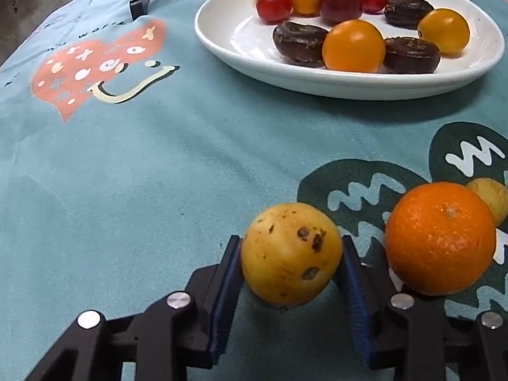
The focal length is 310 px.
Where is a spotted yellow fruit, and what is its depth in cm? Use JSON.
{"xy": [290, 257], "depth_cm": 9.7}
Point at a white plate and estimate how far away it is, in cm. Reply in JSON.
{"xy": [229, 27], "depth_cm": 24.3}
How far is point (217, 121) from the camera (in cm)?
18.0
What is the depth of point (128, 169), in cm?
15.9
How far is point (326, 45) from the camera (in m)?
0.172
